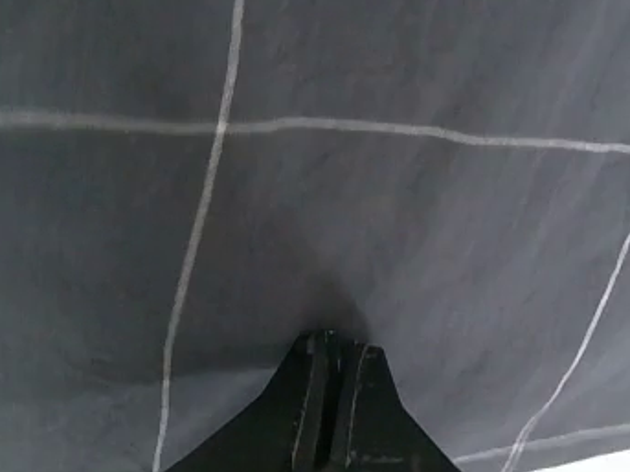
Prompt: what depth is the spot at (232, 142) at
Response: Roughly 0.11 m from the viewpoint.

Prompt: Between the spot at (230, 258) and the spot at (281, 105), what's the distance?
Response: Just about 0.03 m.

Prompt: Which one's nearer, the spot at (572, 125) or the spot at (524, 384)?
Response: Going with the spot at (572, 125).

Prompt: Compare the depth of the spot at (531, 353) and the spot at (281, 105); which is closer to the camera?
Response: The spot at (281, 105) is closer to the camera.

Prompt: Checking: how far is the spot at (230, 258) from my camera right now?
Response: 0.12 m, roughly.

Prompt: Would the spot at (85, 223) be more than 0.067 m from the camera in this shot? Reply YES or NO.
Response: YES

